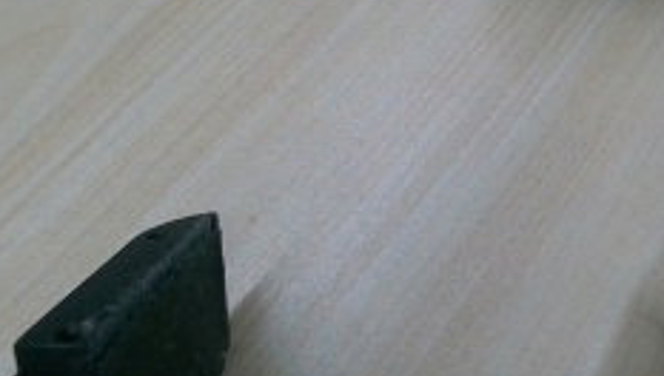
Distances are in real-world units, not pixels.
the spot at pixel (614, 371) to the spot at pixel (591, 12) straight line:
8.0 cm
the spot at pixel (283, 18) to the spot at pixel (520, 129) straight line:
5.8 cm
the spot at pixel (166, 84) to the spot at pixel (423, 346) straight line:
7.7 cm
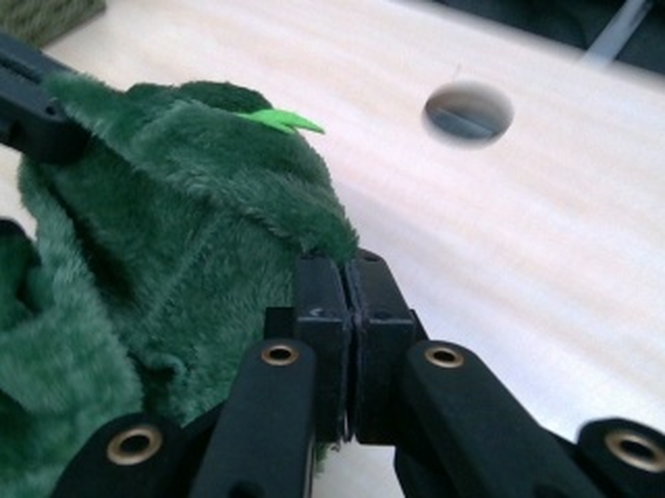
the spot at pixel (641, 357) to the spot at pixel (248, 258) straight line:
17.8 cm
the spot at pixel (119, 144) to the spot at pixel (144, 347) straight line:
5.8 cm
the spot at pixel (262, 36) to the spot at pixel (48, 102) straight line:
22.9 cm
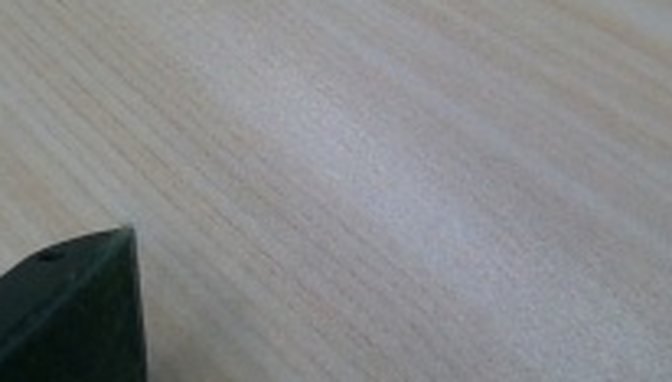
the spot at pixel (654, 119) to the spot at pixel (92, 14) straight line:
10.1 cm
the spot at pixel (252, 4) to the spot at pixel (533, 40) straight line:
5.1 cm
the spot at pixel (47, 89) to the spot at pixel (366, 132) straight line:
5.6 cm
